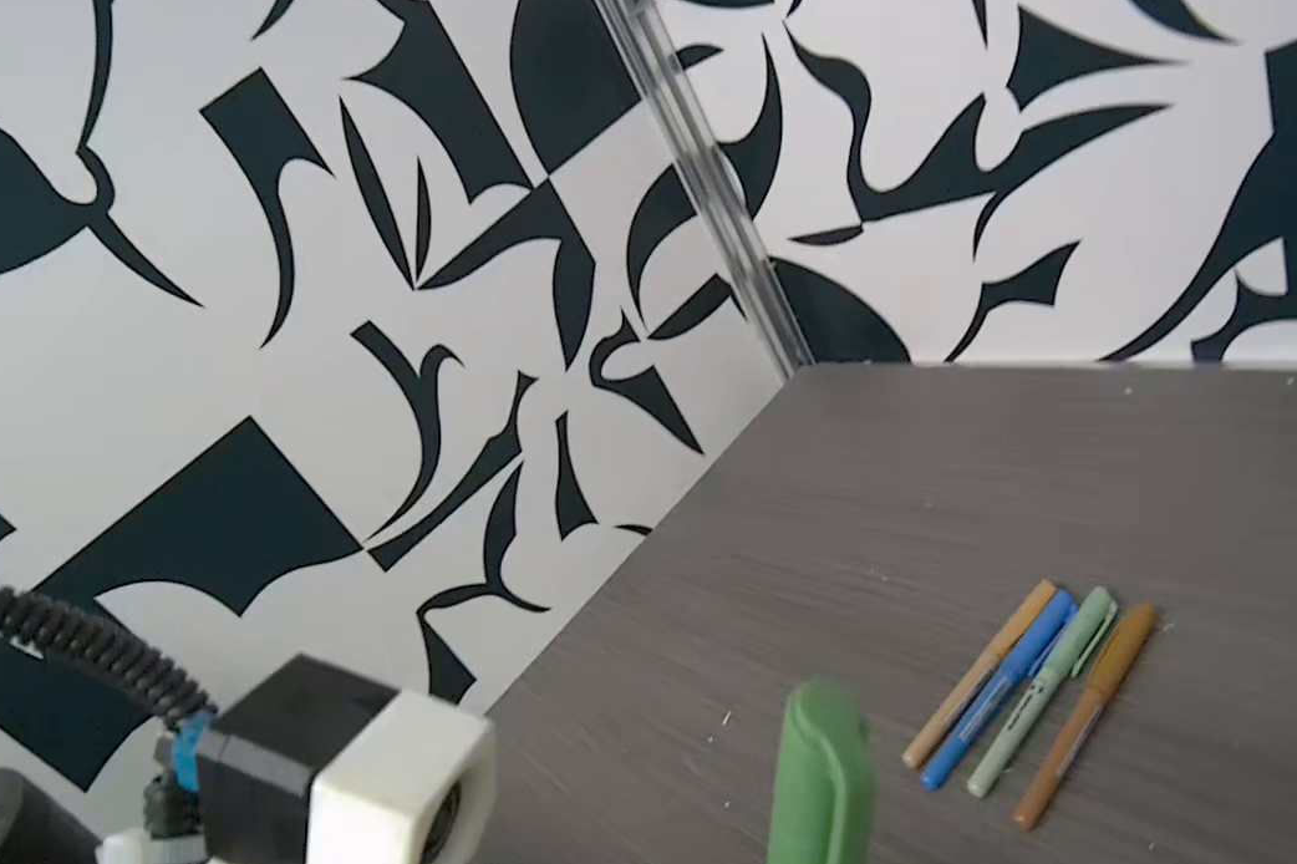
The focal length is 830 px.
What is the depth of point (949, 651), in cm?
51.6
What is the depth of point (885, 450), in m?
0.71
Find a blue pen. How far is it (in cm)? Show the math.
Location: (1027, 655)
Edges: (926, 787), (1072, 596)
Apparent span = √((1072 - 926)² + (787 - 596)²) = 240 px
Physical span ≈ 13.7 cm
Depth = focal length · physical span / apparent span = 830 · 13.7 / 240 = 47.4 cm
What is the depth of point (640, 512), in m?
0.88
